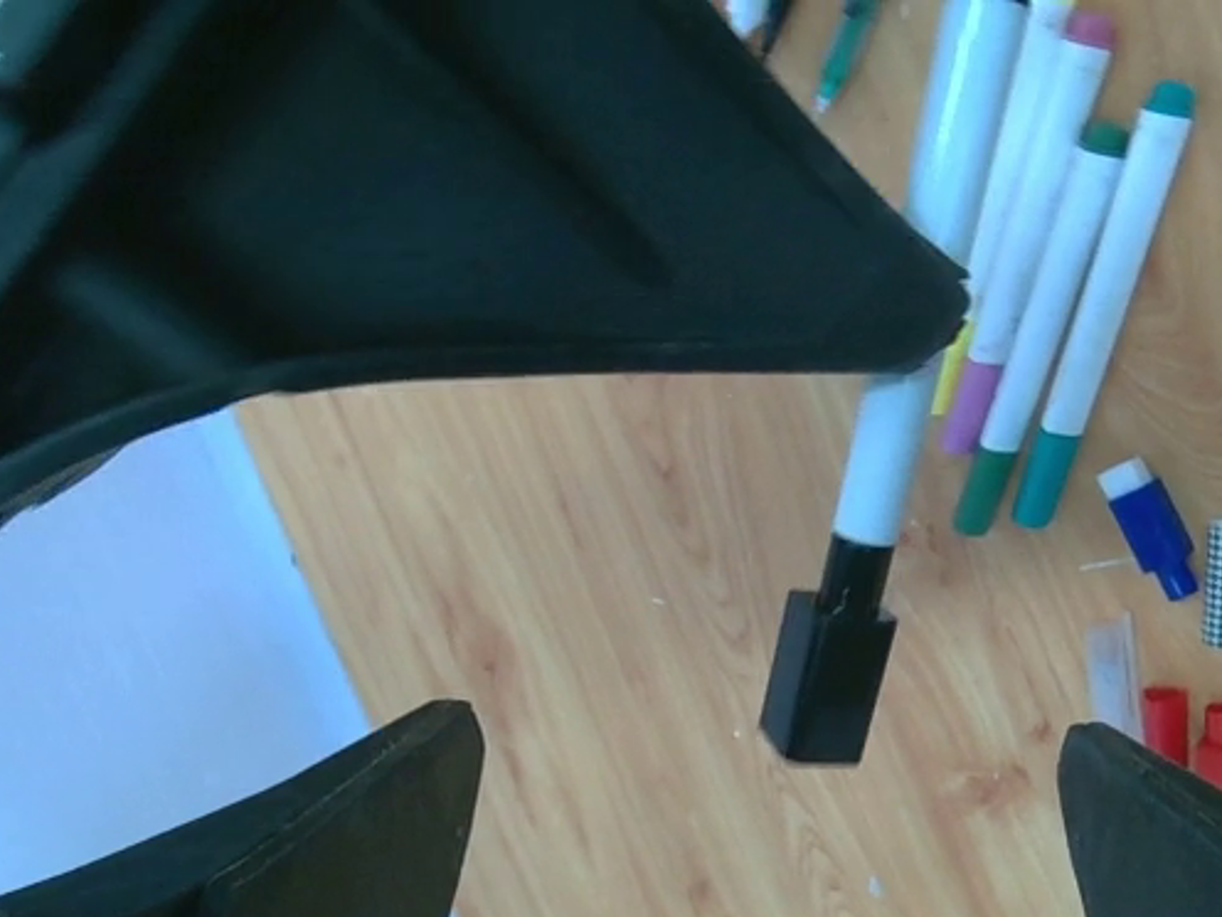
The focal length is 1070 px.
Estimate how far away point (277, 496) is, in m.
0.636
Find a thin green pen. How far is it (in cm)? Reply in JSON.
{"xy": [841, 67], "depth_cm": 31.5}
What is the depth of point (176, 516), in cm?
63.5
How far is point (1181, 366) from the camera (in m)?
0.287
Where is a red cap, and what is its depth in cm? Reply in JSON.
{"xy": [1169, 708], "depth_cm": 31.2}
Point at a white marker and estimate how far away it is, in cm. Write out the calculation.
Position in the image: (1169, 112)
Endpoints: (1032, 526), (1178, 81)
Size in the image = √((1178 − 1032)² + (526 − 81)²) = 468 px
True size ≈ 12.3 cm
Depth = focal length × true size / size in the image = 1070 × 12.3 / 468 = 28.1 cm
